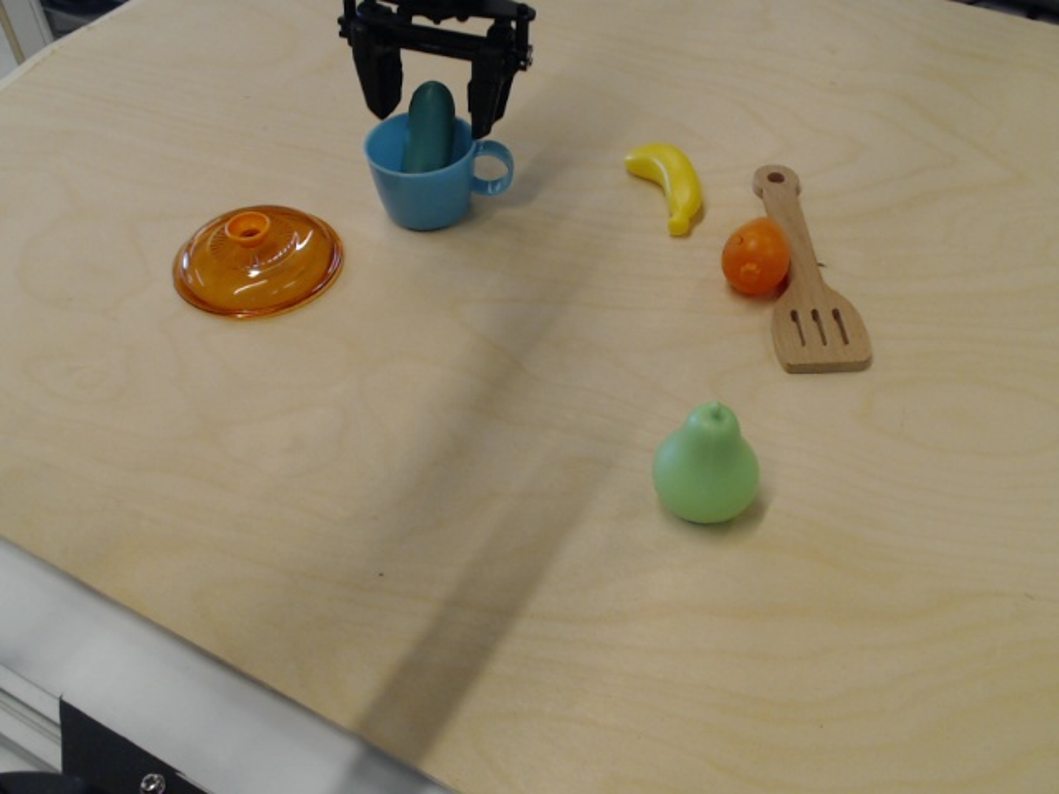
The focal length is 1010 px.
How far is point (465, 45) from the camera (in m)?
0.493
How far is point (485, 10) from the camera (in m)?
0.477
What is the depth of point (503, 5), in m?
0.481
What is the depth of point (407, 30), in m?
0.499
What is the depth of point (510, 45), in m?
0.491
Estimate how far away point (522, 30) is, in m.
0.481
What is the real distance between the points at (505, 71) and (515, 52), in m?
0.013
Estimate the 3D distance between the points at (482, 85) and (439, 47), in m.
0.030
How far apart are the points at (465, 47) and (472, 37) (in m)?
0.007
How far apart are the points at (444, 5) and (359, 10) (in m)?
0.050
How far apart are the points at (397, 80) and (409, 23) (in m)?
0.039
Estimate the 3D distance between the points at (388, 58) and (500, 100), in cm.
6.2
